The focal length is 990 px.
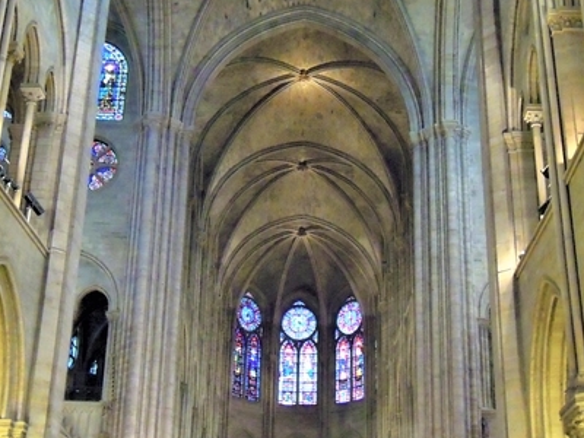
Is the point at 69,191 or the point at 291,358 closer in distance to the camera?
the point at 69,191

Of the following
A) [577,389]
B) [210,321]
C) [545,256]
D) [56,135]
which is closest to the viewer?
[577,389]

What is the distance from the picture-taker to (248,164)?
126 ft

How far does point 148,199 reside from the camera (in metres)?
27.3

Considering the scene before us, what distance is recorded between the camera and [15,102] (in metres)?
16.6

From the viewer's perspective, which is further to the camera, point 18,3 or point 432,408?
point 432,408

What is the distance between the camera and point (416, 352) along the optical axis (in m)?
28.5

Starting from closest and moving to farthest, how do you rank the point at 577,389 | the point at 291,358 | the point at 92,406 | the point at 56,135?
the point at 577,389, the point at 56,135, the point at 92,406, the point at 291,358

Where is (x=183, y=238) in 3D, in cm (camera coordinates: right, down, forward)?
(-319, 58, 2922)

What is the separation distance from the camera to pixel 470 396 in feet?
85.0

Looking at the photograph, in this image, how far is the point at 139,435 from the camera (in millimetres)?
25192

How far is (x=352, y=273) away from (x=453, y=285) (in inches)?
827

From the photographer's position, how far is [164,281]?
27.2 m

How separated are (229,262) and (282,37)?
13669 millimetres

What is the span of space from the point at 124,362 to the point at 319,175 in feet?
58.1

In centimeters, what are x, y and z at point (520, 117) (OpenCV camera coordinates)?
(408, -181, 1770)

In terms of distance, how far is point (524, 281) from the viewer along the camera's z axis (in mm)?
16227

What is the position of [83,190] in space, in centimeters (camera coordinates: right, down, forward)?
(-371, -51, 1775)

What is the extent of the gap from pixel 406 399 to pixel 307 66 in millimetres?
11937

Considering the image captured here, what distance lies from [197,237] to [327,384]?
1669cm

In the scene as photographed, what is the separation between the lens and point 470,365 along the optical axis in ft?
85.5

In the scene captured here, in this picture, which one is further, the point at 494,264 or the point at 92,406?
the point at 92,406

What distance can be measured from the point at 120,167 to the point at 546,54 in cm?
1597
